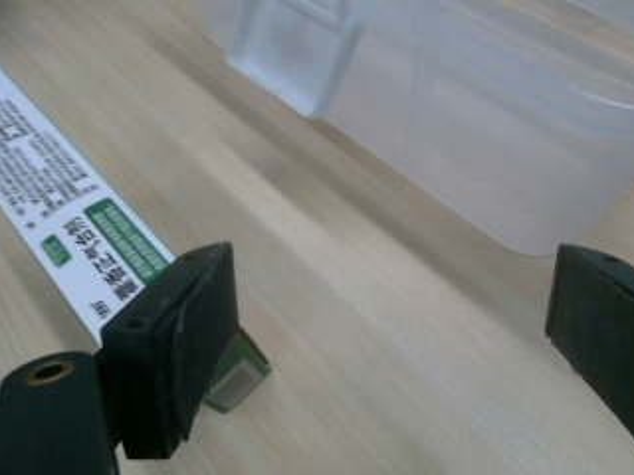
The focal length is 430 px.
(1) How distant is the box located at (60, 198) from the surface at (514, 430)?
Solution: 18.4 cm
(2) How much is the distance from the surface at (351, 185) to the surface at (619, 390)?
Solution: 18.3 cm
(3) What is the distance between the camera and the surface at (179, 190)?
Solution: 25.1 cm
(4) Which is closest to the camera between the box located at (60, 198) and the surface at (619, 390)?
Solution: The surface at (619, 390)
